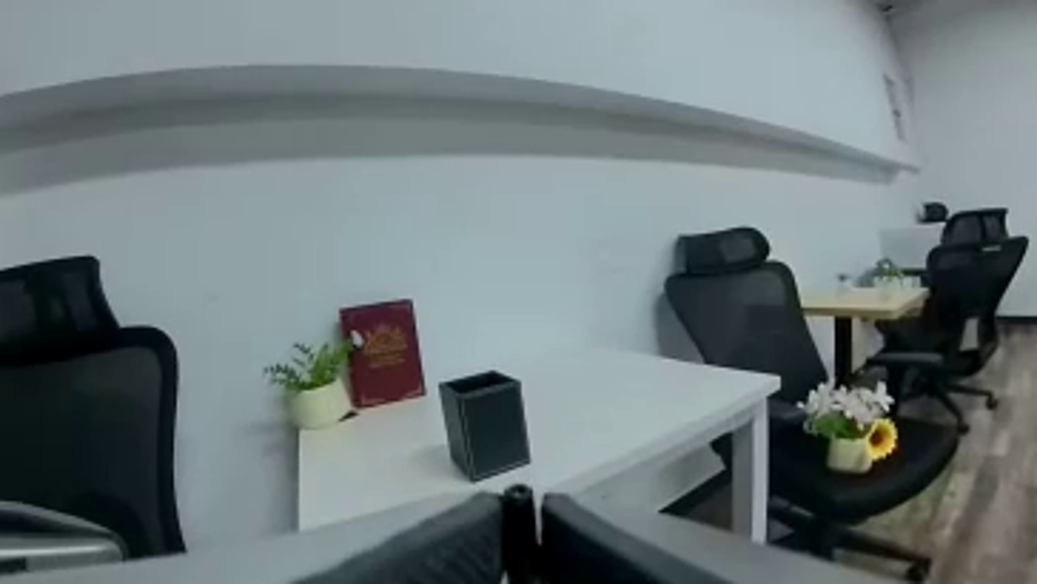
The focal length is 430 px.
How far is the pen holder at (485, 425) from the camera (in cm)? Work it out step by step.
Actual size ≈ 9.9 cm
Edges: (448, 433), (524, 419)
Size in pixels = √((524 − 448)² + (433 − 419)²) = 77 px
Distance = focal length × actual size ÷ size in pixels = 430 × 9.9 ÷ 77 = 55.3 cm
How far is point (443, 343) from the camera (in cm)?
105.3
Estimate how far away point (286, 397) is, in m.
0.80
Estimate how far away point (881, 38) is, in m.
2.84
